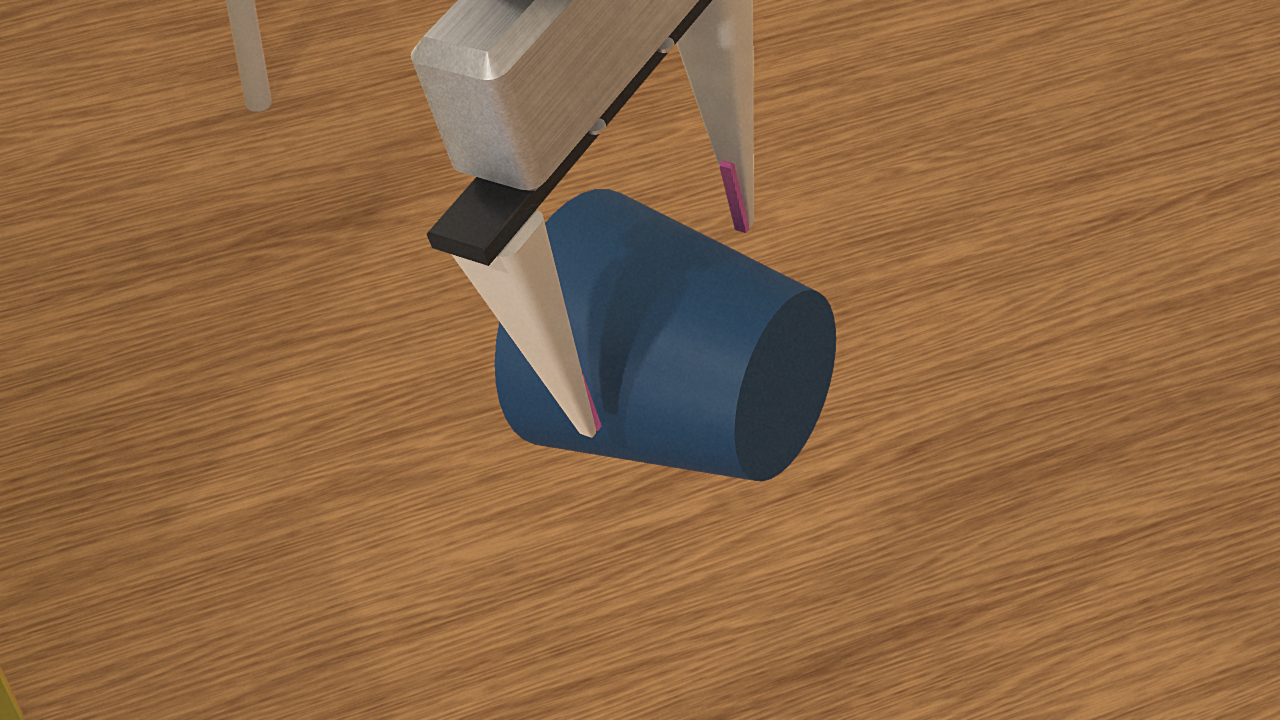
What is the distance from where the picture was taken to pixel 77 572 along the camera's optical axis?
1.60 meters

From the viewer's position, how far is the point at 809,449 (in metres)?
1.71

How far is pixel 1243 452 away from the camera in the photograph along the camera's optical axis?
5.635ft

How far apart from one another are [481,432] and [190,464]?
0.26 meters

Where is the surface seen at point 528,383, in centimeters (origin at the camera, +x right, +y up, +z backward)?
(-3.3, -0.7, -55.2)

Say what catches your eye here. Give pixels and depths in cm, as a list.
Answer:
- cup (675, 346): 53.0 cm

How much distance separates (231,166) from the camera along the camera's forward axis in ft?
6.28

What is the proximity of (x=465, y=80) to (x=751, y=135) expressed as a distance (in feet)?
0.46

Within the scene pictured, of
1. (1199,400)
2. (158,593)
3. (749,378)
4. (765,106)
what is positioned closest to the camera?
(749,378)

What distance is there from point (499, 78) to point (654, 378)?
129 millimetres

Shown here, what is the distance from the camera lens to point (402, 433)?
5.594 feet

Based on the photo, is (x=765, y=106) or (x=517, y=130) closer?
(x=517, y=130)

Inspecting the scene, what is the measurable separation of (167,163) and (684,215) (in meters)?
0.54

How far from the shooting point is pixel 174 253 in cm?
183.7

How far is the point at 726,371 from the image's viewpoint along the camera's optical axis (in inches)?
20.65

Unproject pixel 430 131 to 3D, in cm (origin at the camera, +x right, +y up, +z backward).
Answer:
(-22.0, 24.0, -195.6)

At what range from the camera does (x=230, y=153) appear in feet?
6.32

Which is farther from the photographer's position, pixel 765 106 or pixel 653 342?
pixel 765 106
